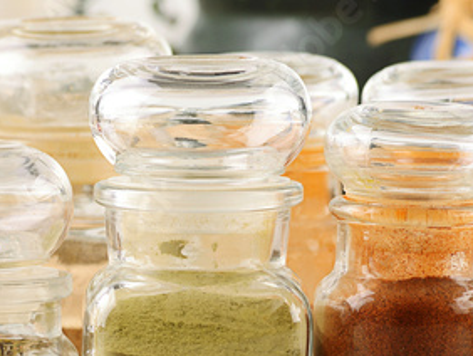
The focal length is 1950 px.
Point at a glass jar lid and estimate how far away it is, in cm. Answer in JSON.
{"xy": [200, 116], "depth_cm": 41.9}
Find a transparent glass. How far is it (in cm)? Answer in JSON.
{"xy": [197, 313], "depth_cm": 41.8}
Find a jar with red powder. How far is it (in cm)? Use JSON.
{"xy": [413, 333], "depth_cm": 42.1}
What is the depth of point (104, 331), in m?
0.42
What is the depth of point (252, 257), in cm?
42.6
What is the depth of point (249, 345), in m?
0.42
